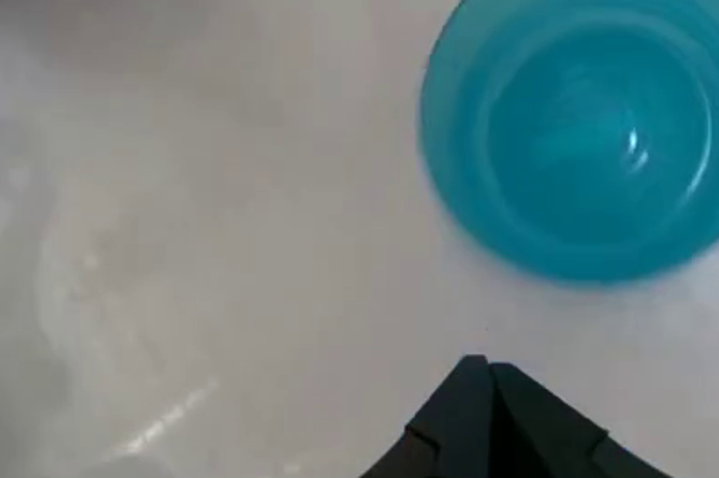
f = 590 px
> Need to align with the bowl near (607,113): what's my horizontal and vertical correction? Reply in plain English.
Relative to where the gripper currently aims, the bowl lies 61 millimetres to the right and 36 millimetres up.
> How far in front of the end effector tip, along its axis, is the bowl? Reply in plain English.
Along the gripper's pointing direction, the bowl lies ahead of the fingertips by 150 millimetres.
